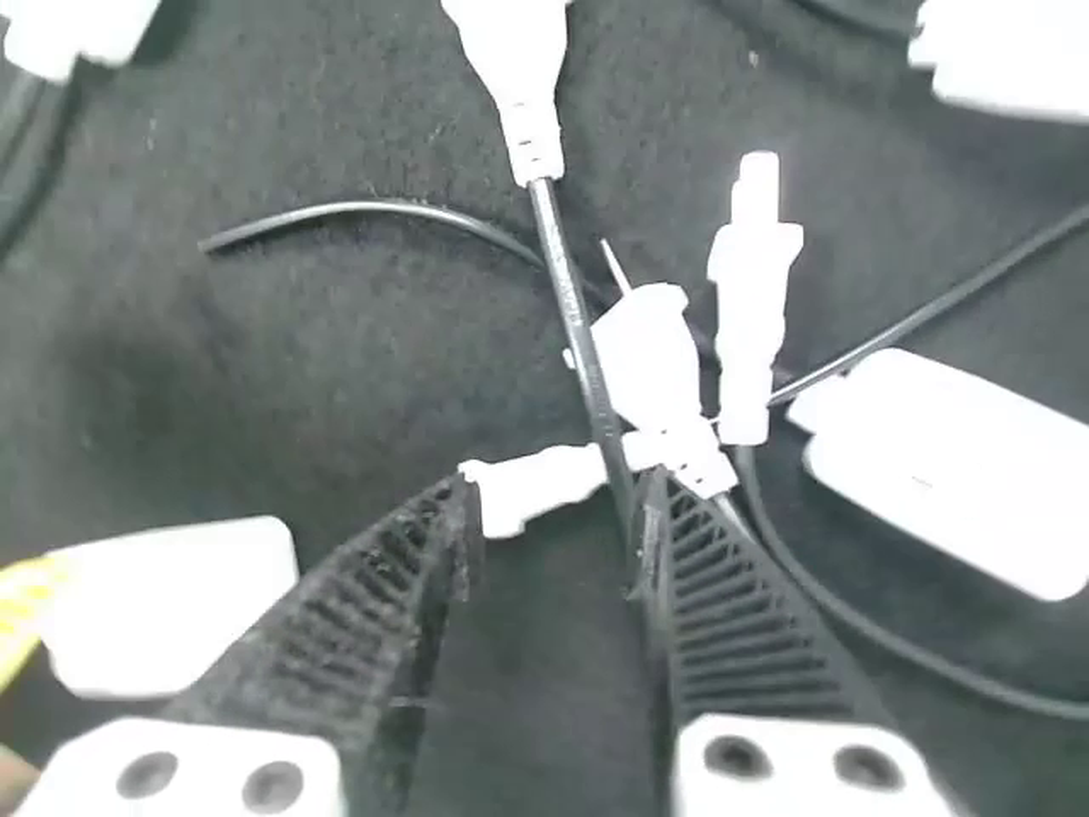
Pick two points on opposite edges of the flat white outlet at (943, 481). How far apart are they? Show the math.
True span ≈ 3.0 cm
Opposite edges: (916, 539), (991, 384)
Apparent span = √((991 - 916)² + (539 - 384)²) = 172 px
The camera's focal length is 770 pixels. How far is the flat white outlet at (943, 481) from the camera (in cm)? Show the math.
Depth = focal length × true span / apparent span = 770 × 3.0 / 172 = 13.4 cm
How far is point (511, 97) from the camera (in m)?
0.147
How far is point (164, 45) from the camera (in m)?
0.159
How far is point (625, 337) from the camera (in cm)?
15.1
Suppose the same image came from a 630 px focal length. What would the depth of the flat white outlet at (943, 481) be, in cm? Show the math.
Depth = focal length × true span / apparent span = 630 × 3.0 / 172 = 11.0 cm
